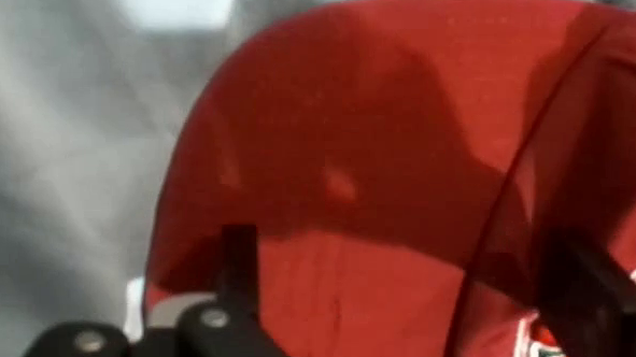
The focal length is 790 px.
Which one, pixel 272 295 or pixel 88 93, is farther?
pixel 272 295

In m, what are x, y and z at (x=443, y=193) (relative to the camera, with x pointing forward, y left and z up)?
(0.176, -0.027, -0.003)

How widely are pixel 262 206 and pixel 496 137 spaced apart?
0.054 m

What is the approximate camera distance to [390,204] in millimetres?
174

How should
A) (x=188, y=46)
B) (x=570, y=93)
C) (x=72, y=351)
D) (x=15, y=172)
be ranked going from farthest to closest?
(x=570, y=93) → (x=188, y=46) → (x=15, y=172) → (x=72, y=351)

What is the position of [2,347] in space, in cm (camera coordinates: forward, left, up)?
(14.4, 5.9, -3.2)

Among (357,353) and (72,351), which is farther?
(357,353)

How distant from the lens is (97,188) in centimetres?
14.7

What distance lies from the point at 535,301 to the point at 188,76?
0.092 meters

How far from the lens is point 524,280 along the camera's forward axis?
18.1cm

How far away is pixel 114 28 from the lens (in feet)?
0.467

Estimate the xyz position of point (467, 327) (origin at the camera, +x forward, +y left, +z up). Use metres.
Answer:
(0.182, -0.034, -0.034)

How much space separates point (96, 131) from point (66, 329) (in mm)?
43

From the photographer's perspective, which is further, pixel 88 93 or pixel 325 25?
pixel 325 25

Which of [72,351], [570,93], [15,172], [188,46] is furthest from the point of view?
[570,93]

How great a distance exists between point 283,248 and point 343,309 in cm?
2.0

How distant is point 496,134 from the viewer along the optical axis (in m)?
0.176

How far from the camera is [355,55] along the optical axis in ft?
0.553

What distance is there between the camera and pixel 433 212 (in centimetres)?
17.7

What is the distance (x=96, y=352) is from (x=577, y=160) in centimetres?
11.5

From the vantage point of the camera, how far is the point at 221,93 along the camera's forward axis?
161 millimetres

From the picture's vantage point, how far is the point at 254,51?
16.3 centimetres
